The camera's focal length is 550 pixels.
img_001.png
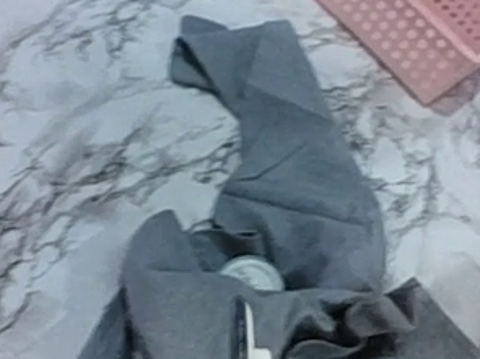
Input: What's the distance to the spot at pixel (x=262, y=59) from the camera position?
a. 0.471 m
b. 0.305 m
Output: a
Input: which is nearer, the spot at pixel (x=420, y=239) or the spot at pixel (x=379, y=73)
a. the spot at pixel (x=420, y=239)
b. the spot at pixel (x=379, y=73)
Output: a
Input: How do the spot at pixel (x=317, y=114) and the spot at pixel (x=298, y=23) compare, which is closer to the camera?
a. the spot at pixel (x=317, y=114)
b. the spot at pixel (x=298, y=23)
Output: a
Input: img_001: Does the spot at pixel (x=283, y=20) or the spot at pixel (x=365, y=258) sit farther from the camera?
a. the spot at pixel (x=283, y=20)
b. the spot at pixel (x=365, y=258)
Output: a
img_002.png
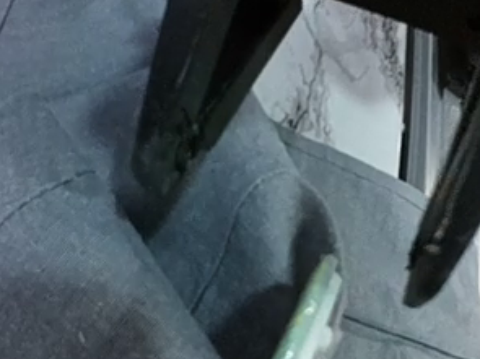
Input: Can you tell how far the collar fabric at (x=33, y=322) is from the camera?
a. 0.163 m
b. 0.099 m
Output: b
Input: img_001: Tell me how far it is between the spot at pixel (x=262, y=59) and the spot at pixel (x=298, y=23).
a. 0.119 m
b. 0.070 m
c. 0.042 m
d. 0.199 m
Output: a
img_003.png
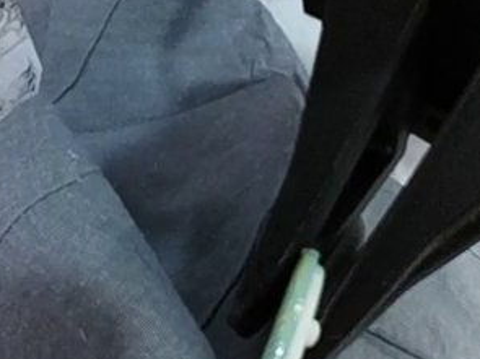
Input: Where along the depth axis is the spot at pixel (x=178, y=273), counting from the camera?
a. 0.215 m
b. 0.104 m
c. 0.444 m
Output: a
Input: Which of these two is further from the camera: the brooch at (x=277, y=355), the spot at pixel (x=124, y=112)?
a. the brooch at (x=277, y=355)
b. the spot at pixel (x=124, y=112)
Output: b
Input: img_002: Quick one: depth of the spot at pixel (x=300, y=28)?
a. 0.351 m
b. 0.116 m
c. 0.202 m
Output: a
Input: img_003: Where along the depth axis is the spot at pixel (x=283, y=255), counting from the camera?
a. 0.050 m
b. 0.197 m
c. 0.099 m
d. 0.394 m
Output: c
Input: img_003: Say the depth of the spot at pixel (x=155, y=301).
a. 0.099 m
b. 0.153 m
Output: a
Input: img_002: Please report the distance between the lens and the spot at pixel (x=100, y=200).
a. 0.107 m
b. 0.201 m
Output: a
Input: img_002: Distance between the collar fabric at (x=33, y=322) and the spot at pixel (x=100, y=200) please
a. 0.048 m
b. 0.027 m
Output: b
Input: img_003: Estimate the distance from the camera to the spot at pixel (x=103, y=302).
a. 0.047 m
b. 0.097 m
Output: b
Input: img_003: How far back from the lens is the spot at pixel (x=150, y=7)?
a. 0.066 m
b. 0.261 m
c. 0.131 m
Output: b
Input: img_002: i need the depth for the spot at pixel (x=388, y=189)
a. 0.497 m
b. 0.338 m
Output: b
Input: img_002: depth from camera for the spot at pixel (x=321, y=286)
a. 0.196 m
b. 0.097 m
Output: b
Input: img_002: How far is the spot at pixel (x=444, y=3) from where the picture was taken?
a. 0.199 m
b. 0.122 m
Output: b
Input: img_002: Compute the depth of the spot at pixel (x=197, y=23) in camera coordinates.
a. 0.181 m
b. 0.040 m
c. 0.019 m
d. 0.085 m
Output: d
